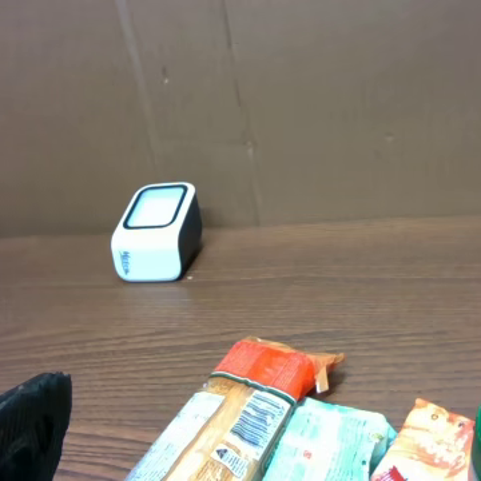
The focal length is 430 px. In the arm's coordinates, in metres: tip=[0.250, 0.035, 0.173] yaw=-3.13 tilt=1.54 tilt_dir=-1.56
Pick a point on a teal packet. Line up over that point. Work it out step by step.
Teal packet: pixel (334, 441)
Where the gripper would land: below the picture
Gap right in the picture: about 0.013 m
Gap up in the picture: about 0.118 m
Picture right, in the arm's axes = (cos(yaw), sin(yaw)) = (cos(-3.13), sin(-3.13)) = (-1.000, -0.012)
Picture up, in the arm's axes = (-sin(yaw), cos(yaw)) = (0.012, -1.000)
Move = gap right * picture right + gap up * picture up = 0.013 * (-1.000, -0.012) + 0.118 * (0.012, -1.000) = (-0.012, -0.118) m
Target = tip + move = (0.250, 0.035) + (-0.012, -0.118) = (0.238, -0.083) m
Length of the move = sqrt((-0.012)^2 + (-0.118)^2) = 0.119 m
Lined up before moving (within 0.02 m)? 0.119 >= 0.02, so no
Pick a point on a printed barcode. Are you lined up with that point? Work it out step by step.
Printed barcode: pixel (254, 428)
Where the gripper would land: below the picture
Gap right in the picture: about -0.038 m
Gap up in the picture: about 0.126 m
Picture right, in the arm's axes = (cos(yaw), sin(yaw)) = (cos(-3.13), sin(-3.13)) = (-1.000, -0.012)
Picture up, in the arm's axes = (-sin(yaw), cos(yaw)) = (0.012, -1.000)
Move = gap right * picture right + gap up * picture up = -0.038 * (-1.000, -0.012) + 0.126 * (0.012, -1.000) = (0.040, -0.126) m
Target = tip + move = (0.250, 0.035) + (0.040, -0.126) = (0.290, -0.091) m
Length of the move = sqrt(0.040^2 + (-0.126)^2) = 0.132 m
Lined up (within 0.02 m)? 0.132 >= 0.02, so no
